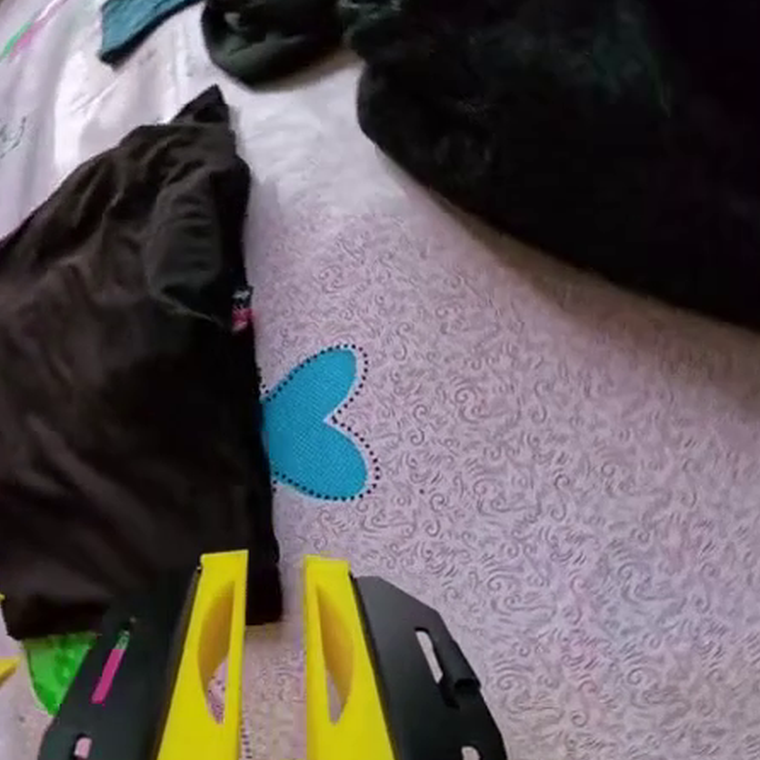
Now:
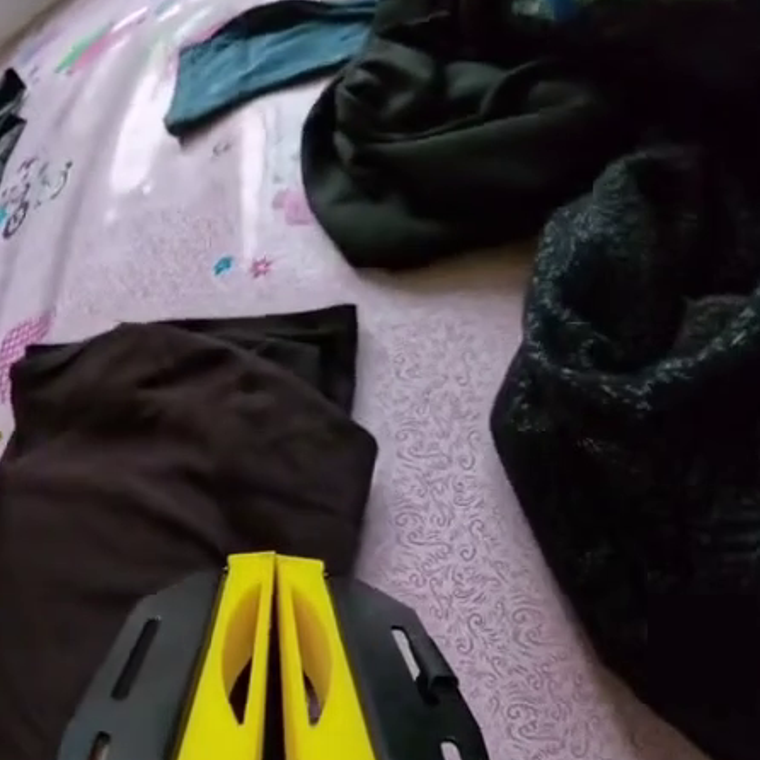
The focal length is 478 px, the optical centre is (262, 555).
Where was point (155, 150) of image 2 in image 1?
[94, 82]
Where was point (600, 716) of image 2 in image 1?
[527, 296]
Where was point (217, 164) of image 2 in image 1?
[144, 69]
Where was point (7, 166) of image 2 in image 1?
out of view
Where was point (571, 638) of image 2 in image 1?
[475, 244]
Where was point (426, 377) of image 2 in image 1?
[316, 128]
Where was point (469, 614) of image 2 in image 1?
[384, 257]
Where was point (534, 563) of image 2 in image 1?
[426, 205]
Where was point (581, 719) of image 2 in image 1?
[511, 304]
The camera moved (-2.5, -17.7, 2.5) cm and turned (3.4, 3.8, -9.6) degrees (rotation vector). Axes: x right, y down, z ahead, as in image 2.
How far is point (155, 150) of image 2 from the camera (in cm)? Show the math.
Same point in image 1: (94, 82)
Lens distortion: too large to triangulate
Depth by eye ≈ 41.4 cm
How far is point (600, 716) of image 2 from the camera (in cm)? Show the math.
Same point in image 1: (527, 296)
Lens distortion: too large to triangulate
Depth by eye ≈ 19.5 cm
